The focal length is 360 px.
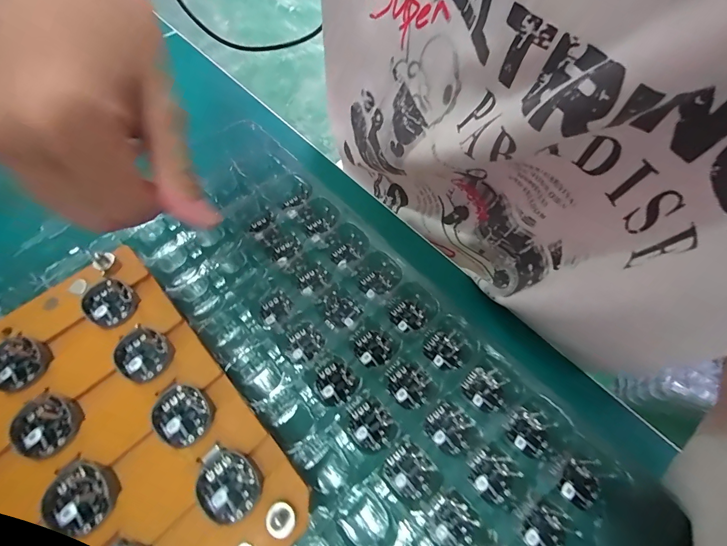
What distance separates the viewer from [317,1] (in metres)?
1.64

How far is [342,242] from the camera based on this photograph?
269mm

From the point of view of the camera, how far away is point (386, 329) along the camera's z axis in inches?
9.48

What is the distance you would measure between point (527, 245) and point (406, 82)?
0.429 ft

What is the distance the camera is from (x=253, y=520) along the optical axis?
159mm

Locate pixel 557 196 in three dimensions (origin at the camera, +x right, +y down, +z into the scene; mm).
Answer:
(102, -40, 191)

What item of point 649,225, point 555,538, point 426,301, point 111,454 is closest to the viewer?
point 649,225

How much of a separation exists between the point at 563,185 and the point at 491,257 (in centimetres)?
7.5

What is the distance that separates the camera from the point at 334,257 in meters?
0.27

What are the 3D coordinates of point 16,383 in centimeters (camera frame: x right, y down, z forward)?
(-17.7, 5.6, 17.6)

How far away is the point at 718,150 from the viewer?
11.8 centimetres

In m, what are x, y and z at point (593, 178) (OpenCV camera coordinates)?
(0.104, -0.043, 0.165)

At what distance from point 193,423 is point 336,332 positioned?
0.325 ft

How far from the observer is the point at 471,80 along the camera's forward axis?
7.41 inches

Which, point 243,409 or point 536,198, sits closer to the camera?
point 243,409

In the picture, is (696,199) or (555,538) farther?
(555,538)

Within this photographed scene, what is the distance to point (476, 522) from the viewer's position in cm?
19.4

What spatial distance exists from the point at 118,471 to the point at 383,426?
13.6 centimetres

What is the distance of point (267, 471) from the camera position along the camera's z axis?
0.551 feet

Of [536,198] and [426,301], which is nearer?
[536,198]

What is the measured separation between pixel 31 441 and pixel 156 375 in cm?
5.8

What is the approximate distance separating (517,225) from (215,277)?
0.20 meters

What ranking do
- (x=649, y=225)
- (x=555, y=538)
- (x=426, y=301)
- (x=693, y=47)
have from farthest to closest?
(x=426, y=301)
(x=555, y=538)
(x=649, y=225)
(x=693, y=47)
